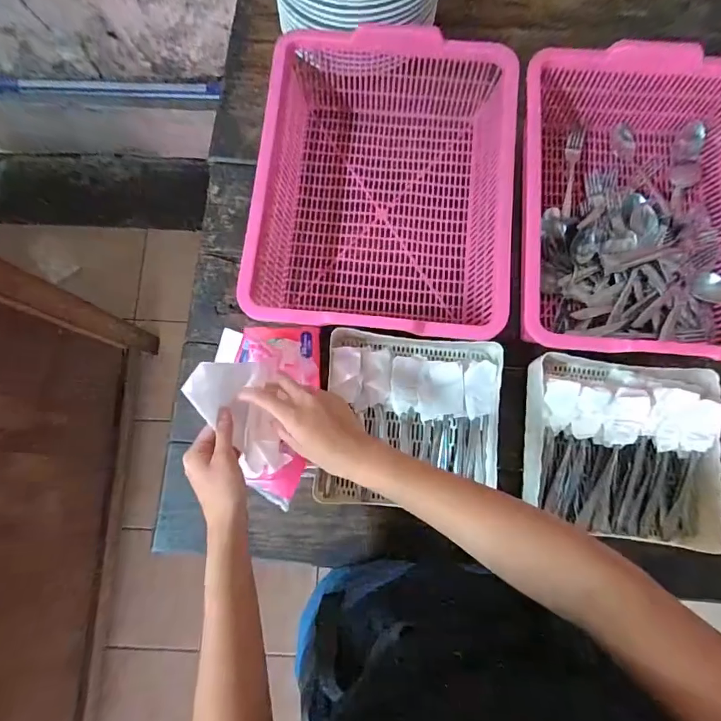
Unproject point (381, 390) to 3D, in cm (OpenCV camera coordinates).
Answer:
(2.7, 3.8, 55.9)

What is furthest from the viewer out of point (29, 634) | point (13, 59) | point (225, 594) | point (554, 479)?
point (13, 59)

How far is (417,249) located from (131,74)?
1.12 metres

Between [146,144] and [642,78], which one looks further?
[146,144]

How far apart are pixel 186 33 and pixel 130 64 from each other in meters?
0.21

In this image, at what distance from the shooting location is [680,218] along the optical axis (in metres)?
0.59

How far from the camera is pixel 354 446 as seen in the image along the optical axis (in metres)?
0.42

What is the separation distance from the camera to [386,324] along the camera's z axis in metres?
0.50

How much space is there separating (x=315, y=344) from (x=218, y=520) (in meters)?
0.26

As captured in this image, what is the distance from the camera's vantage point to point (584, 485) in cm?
54.4

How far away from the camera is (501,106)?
0.56 meters

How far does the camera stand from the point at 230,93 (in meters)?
0.66

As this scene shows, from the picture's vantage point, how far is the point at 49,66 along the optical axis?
118.7cm

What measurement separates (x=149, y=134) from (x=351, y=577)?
4.797 feet

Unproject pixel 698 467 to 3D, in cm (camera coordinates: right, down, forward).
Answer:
(39.4, 12.5, 51.7)

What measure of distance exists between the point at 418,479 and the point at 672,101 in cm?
59.7

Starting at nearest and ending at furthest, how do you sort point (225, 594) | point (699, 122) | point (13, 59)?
point (225, 594)
point (699, 122)
point (13, 59)

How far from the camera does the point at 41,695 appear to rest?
91.0 cm

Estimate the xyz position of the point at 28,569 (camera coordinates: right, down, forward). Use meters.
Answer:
(-0.657, 0.414, 0.877)

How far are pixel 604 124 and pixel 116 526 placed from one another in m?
1.35

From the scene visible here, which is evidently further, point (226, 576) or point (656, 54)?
point (656, 54)

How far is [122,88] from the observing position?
1263 millimetres
